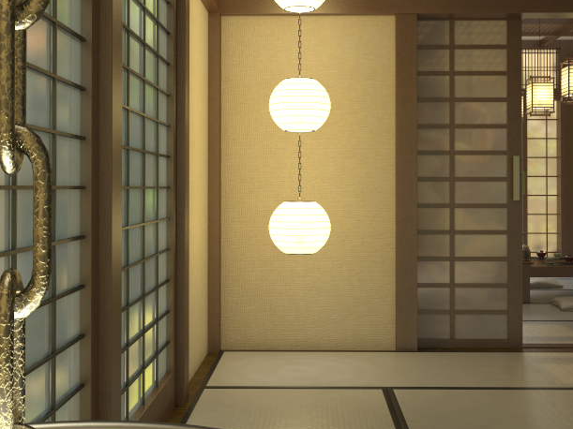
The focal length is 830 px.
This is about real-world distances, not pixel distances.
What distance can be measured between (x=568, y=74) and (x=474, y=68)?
172 cm

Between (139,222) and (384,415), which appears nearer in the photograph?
(139,222)

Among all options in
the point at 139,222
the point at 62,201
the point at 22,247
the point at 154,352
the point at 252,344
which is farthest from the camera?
the point at 252,344

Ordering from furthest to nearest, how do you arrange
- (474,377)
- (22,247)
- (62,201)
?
(474,377), (62,201), (22,247)

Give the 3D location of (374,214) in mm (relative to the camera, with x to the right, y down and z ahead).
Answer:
(587, -4, 5524)

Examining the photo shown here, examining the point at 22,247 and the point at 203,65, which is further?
the point at 203,65

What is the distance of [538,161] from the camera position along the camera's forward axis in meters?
10.9

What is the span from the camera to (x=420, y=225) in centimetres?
565

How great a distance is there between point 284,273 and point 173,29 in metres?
2.08

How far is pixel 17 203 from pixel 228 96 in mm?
3629

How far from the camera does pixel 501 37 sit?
5.59m

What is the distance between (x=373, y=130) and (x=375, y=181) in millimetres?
337

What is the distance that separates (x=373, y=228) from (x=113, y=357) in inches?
122

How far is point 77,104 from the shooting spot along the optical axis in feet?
8.14

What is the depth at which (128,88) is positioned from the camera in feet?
10.3

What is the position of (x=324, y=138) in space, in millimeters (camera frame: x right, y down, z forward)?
(257, -510, 5518)

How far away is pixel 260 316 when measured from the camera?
557 cm

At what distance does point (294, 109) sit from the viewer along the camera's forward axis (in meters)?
4.67

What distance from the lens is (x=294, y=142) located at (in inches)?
218

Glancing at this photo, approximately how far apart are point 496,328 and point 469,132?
134cm

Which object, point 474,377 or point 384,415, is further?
point 474,377

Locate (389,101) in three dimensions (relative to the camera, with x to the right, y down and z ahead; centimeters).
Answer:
(69, -75, 550)

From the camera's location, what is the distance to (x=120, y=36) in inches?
107
